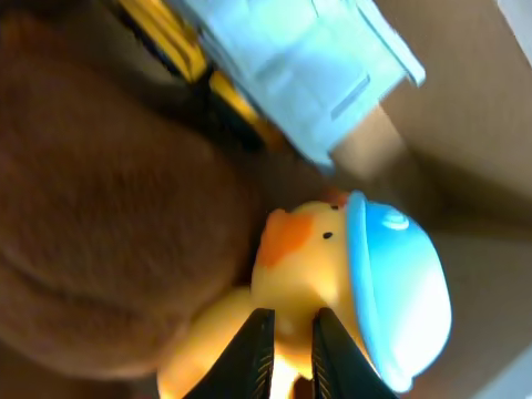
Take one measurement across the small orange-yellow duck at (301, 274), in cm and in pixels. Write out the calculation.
Real size ≈ 4.8 cm
Opposite edges: (298, 208), (306, 377)
Size in pixels = sqrt((306 - 298)^2 + (377 - 208)^2) = 169 px
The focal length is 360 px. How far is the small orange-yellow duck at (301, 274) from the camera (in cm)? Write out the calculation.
Depth = focal length * real size / size in pixels = 360 * 4.8 / 169 = 10.2 cm
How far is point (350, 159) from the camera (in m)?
0.176
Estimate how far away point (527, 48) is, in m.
0.085
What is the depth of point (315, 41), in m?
0.103
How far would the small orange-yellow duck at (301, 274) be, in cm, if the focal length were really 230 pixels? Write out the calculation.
Depth = focal length * real size / size in pixels = 230 * 4.8 / 169 = 6.5 cm
